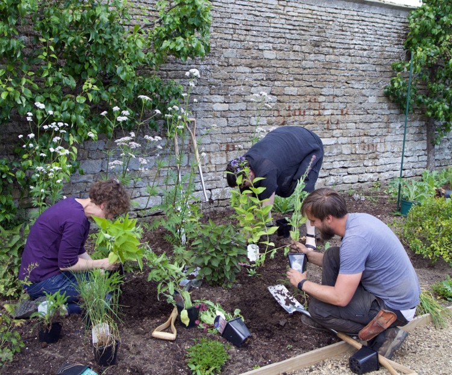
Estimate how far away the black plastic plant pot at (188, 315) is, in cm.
322.3
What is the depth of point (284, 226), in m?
5.00
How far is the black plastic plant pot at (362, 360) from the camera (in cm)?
289.3
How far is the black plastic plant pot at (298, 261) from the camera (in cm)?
337.7
